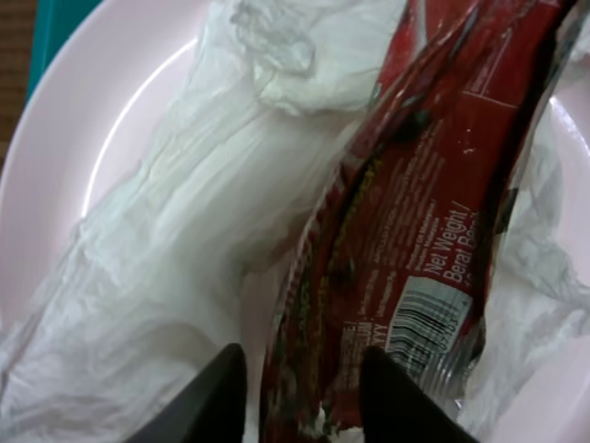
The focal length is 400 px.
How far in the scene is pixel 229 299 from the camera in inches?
4.55

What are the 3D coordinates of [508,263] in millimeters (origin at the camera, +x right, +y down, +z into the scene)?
(55, 11, 102)

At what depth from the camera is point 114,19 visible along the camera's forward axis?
0.373 ft

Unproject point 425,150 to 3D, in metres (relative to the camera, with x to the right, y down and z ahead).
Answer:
(0.026, -0.014, 0.079)

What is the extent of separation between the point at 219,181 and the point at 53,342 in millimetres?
64

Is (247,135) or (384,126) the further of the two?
(247,135)

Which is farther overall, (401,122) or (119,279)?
(119,279)

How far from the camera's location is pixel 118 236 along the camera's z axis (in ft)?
0.39

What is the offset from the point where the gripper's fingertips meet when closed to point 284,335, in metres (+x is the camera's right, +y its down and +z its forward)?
(-0.004, -0.010, -0.011)

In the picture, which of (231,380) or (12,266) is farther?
(12,266)

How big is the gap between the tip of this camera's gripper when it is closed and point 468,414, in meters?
0.05

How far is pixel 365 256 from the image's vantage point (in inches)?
3.39

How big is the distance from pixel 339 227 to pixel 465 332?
41 mm

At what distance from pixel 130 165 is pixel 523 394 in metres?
0.13

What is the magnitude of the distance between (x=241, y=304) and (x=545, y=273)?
8.2cm

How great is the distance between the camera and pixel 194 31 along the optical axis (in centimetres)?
12.2

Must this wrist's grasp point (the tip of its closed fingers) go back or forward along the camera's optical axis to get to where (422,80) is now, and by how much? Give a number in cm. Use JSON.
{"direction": "back", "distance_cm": 2.3}

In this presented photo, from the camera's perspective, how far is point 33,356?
11.1 centimetres

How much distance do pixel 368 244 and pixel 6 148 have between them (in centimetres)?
13.6

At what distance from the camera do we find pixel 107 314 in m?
0.12

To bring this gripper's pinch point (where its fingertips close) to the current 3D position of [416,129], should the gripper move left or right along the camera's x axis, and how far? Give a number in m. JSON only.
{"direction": "right", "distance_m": 0.022}

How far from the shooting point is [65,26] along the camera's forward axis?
0.13 m

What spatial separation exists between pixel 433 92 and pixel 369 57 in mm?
35

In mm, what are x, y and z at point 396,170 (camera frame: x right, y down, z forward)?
(20, -10, 79)

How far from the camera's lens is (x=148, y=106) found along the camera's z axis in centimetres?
12.2
